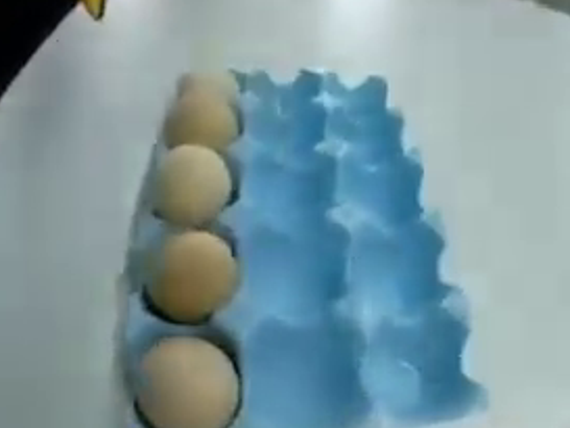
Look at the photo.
Let me know the depth of the surface at [508, 247]. Answer in meters.
Answer: It's roughly 0.241 m from the lens.
Please report the distance between the lens and the surface at [278, 362]. Answer in meters.
Answer: Looks like 0.161 m.
How far off is the surface at [255, 412] from the surface at [218, 82], in meters?
Answer: Roughly 0.194 m.
